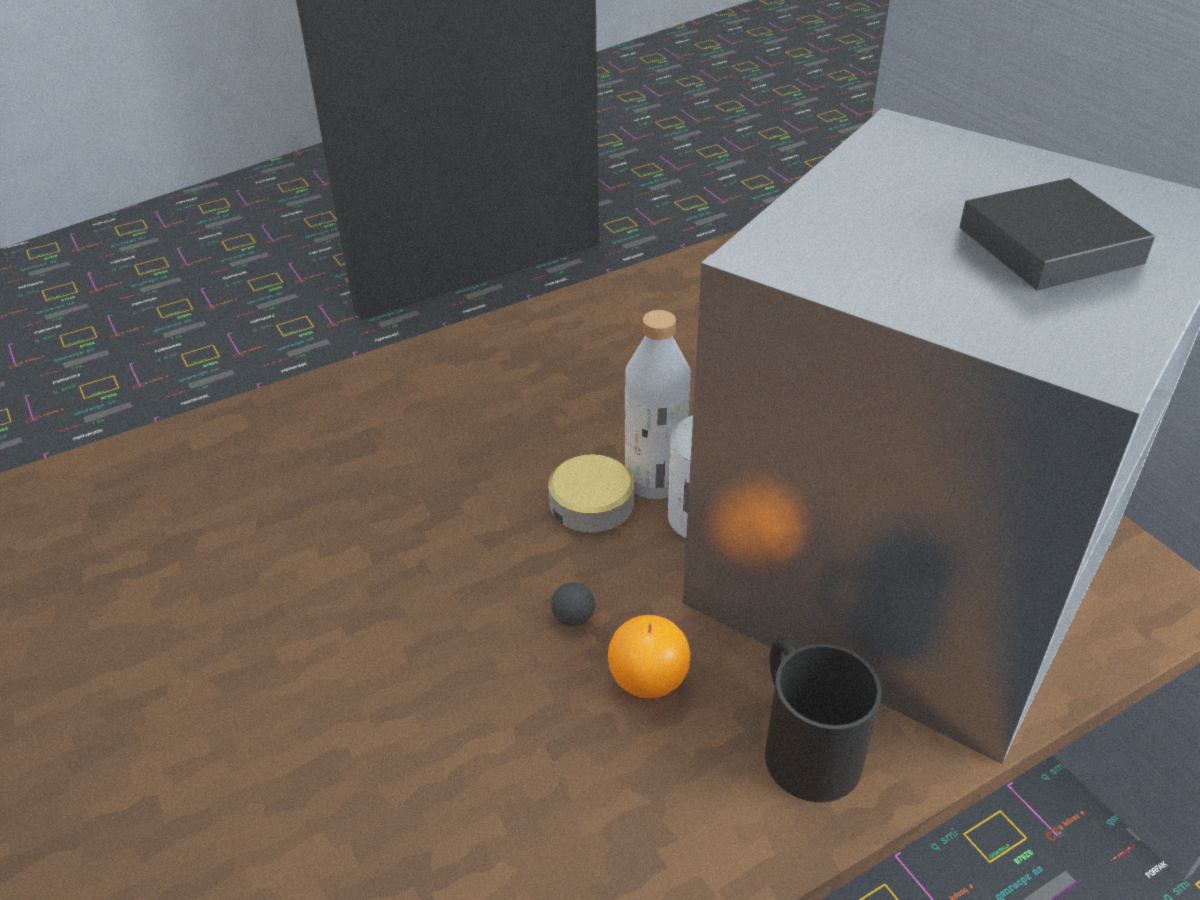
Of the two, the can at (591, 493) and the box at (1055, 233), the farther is the can.
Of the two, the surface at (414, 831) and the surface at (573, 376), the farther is the surface at (573, 376).
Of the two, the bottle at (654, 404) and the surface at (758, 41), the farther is the surface at (758, 41).
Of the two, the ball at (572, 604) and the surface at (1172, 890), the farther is the surface at (1172, 890).
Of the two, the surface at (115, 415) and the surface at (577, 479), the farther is the surface at (115, 415).
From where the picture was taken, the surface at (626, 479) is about 43.8 inches away.
